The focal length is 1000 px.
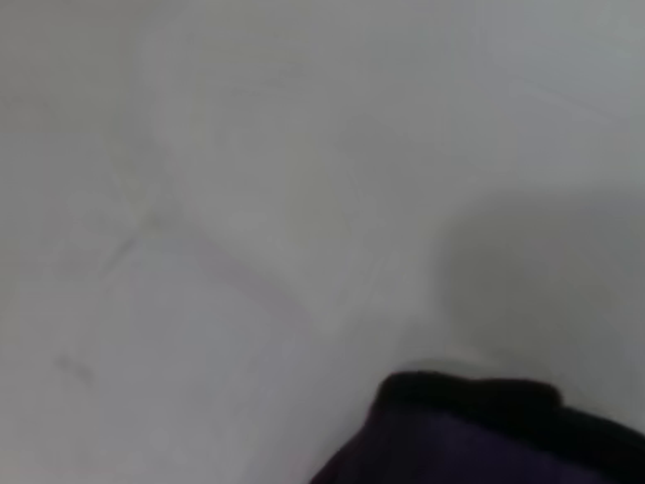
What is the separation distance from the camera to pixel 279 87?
230 millimetres

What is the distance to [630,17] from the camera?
9.65 inches

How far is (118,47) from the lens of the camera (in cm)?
22.8

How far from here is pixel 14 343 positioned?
8.36 inches

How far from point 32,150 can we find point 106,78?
0.023 metres

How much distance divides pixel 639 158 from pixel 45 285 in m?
0.138

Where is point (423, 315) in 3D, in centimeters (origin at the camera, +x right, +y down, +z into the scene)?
(2.2, 1.6, 22.2)

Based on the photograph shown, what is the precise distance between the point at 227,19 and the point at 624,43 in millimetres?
96

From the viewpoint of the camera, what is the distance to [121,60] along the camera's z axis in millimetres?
227

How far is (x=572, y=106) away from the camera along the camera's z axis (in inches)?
9.33

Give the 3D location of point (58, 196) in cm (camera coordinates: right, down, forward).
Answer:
(-5.8, -1.0, 21.9)

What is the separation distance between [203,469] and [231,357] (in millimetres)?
24

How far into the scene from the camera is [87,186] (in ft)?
0.723

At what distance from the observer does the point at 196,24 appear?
0.231m

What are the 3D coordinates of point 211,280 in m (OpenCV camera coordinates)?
(-0.024, 0.009, 0.220)

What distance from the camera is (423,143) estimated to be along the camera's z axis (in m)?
0.231

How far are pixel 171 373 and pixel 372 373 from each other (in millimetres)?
43

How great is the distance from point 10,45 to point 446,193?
0.104 metres
